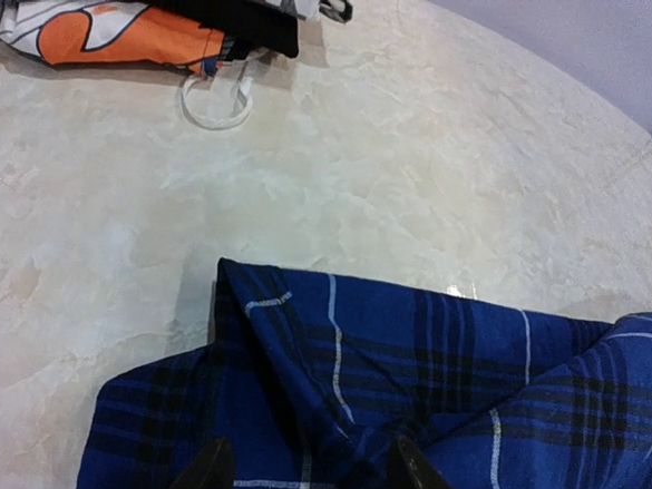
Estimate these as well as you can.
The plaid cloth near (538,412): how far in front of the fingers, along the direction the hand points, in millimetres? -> 30mm
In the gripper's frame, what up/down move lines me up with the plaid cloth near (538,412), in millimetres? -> down 25mm
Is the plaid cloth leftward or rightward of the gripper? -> right
